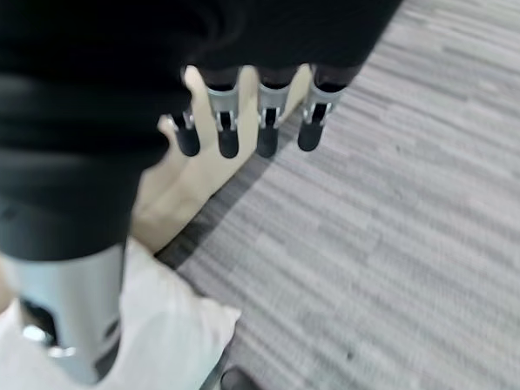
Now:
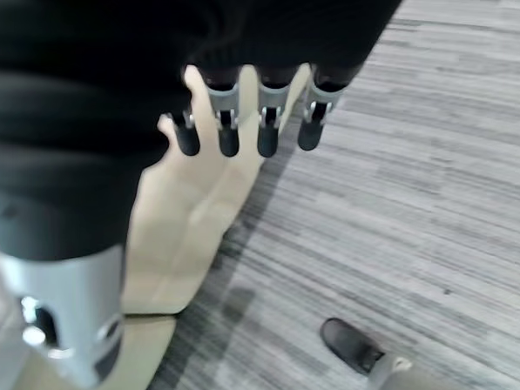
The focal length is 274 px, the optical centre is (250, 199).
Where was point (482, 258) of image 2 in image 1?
[389, 332]
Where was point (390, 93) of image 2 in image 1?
[349, 158]
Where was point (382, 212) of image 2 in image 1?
[313, 267]
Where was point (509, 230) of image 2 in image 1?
[418, 311]
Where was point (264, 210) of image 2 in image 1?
[205, 237]
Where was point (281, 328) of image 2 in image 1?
hidden
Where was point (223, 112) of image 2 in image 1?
on the gripper
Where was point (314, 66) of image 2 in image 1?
on the gripper
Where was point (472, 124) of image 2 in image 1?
[411, 204]
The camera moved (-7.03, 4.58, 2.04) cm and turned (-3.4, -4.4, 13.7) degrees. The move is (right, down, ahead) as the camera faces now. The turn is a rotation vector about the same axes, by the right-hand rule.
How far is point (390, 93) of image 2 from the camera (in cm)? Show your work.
Same point in image 1: (349, 158)
Lens distortion: small
Without the rotation = (349, 158) rotated by (3.4, 4.4, -13.7) degrees = (360, 114)
Shift in x = 360 − 390 = -30 px
Pixels from centre = 360 − 250 = 110 px
Depth = (focal length × move right − pixels from centre × move ahead) ÷ shift = (274 × (-7.03) − 110 × 2.04) ÷ (-30) = (-1926.22 − 224.4) ÷ (-30) = -2150.62 ÷ (-30) = 71.7 cm
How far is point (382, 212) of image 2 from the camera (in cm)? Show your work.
Same point in image 1: (313, 267)
Lens distortion: small
Without the rotation = (313, 267) rotated by (3.4, 4.4, -13.7) degrees = (347, 232)
Shift in x = 347 − 382 = -35 px
Pixels from centre = 347 − 250 = 97 px
Depth = (focal length × move right − pixels from centre × move ahead) ÷ shift = (274 × (-7.03) − 97 × 2.04) ÷ (-35) = (-1926.22 − 197.88) ÷ (-35) = -2124.1 ÷ (-35) = 60.7 cm
